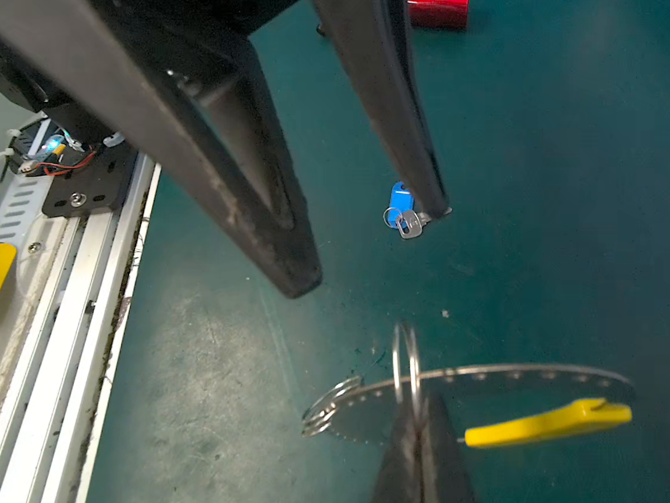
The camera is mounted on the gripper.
Query: Which is at less depth: pixel (301,216) or the blue tag at pixel (402,211)?
Result: pixel (301,216)
Query: Which is at less depth: pixel (260,401) or pixel (618,32)?
Result: pixel (260,401)
Query: Which is at less depth: pixel (71,328) or pixel (249,462)?
Result: pixel (249,462)
Query: Estimate depth: pixel (268,431). Answer in metres.
Result: 0.318
Query: Tell me the distance from the camera to pixel (305,400). Answer in metres.
Result: 0.321
Query: Please determine how far apart pixel (301,216) and the blue tag at pixel (402,211) are. Answer in metres.
Result: 0.279
